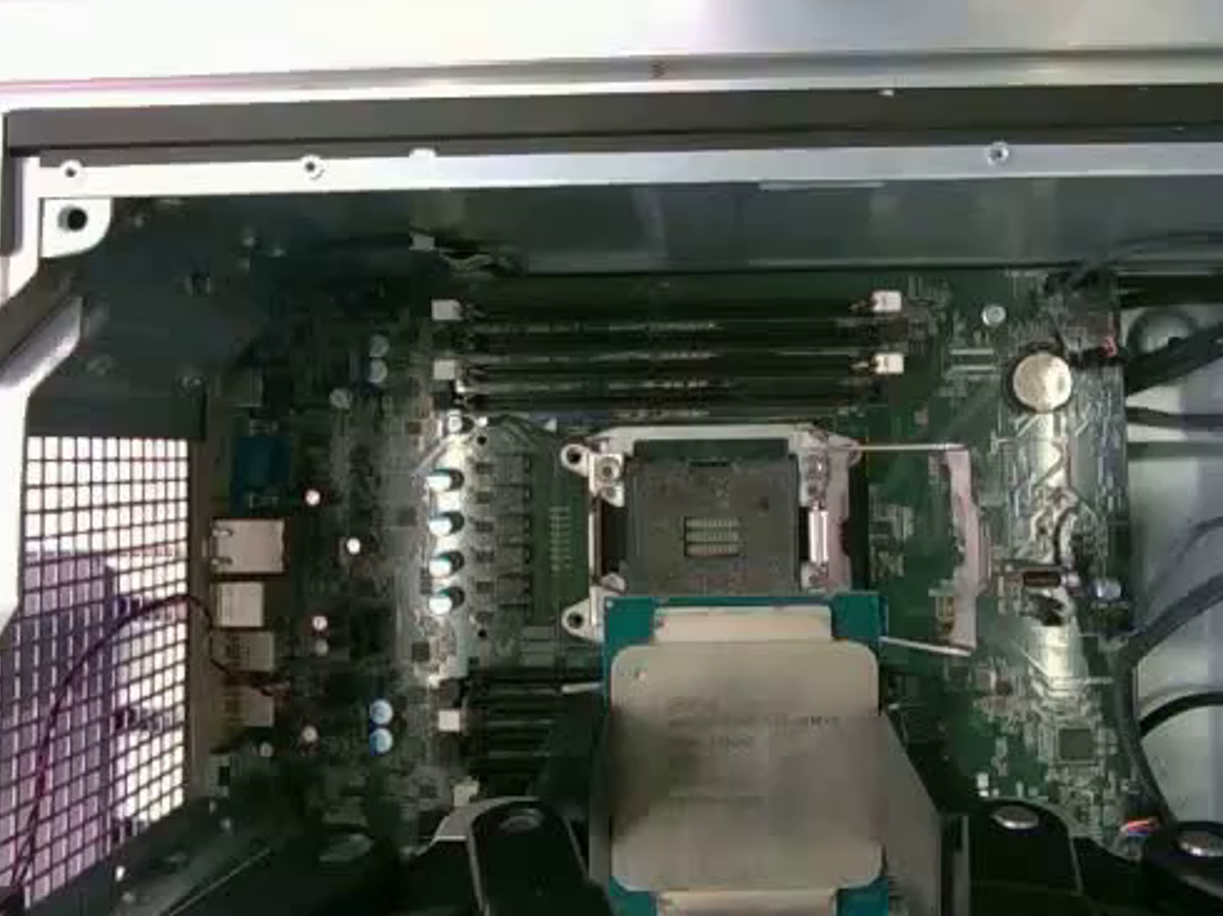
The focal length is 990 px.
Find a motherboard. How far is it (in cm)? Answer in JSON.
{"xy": [480, 455], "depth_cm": 34.2}
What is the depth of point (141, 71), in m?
0.377
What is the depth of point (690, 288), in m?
0.344
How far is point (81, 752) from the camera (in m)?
0.251
